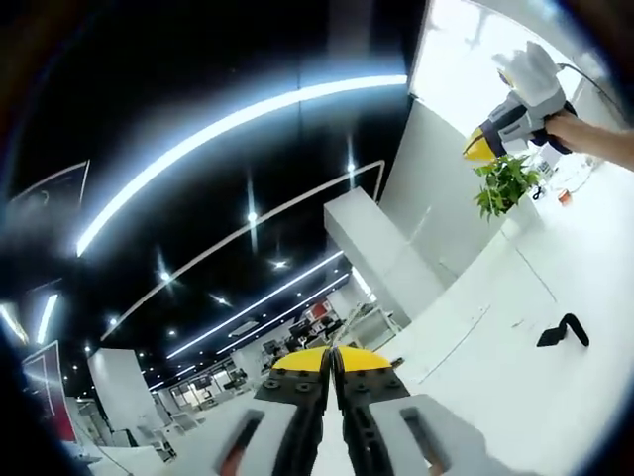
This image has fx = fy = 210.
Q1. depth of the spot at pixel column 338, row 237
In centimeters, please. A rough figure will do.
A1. 334 centimeters

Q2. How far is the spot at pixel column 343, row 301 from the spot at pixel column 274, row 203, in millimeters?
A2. 2760 millimeters

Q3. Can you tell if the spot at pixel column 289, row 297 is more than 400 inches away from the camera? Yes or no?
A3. no

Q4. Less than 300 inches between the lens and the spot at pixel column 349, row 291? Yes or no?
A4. yes

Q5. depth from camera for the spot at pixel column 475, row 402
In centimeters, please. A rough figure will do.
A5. 19 centimeters

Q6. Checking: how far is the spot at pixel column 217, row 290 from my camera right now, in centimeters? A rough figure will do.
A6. 364 centimeters

